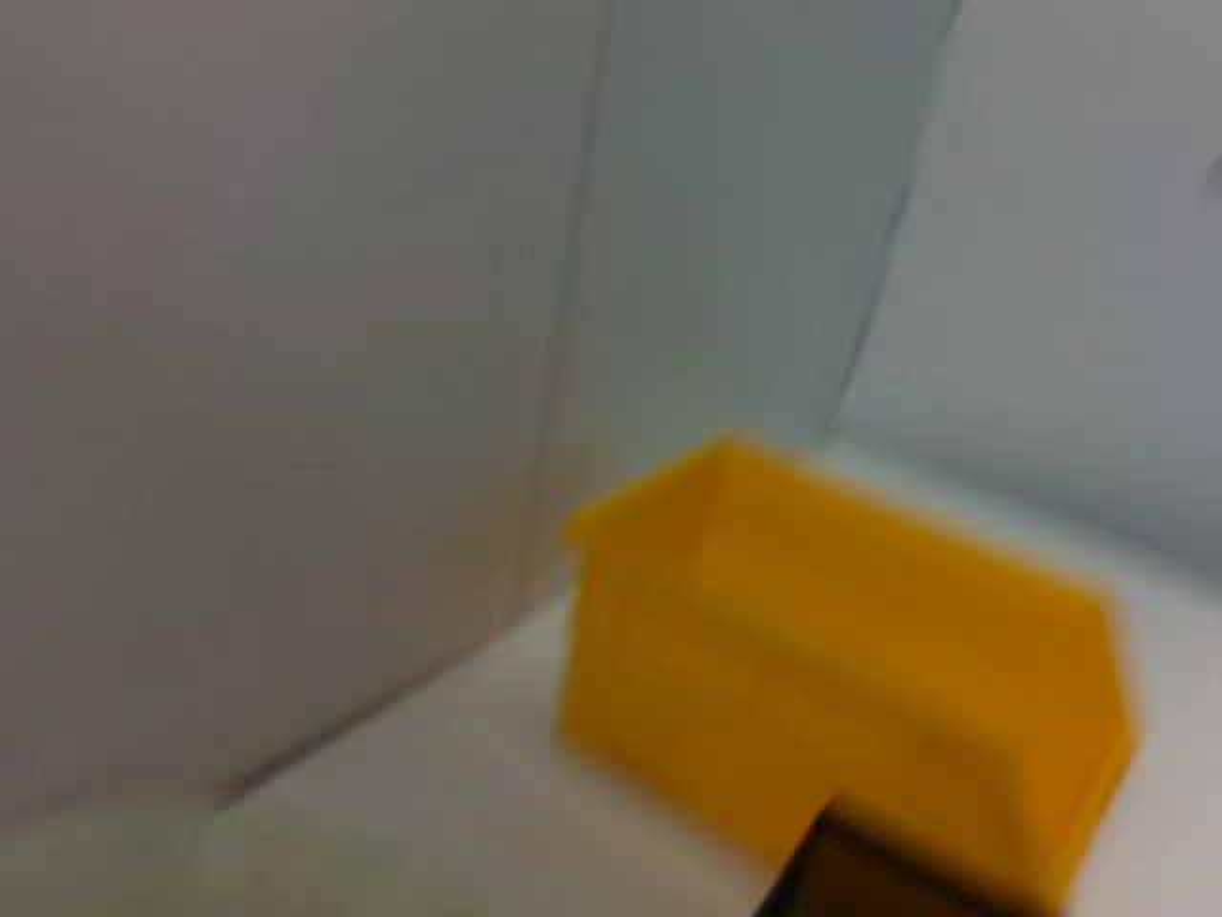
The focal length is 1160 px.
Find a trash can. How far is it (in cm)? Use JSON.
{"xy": [841, 696], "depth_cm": 42.8}
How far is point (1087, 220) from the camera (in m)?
0.795
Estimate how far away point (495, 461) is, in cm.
52.2
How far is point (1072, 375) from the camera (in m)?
0.829
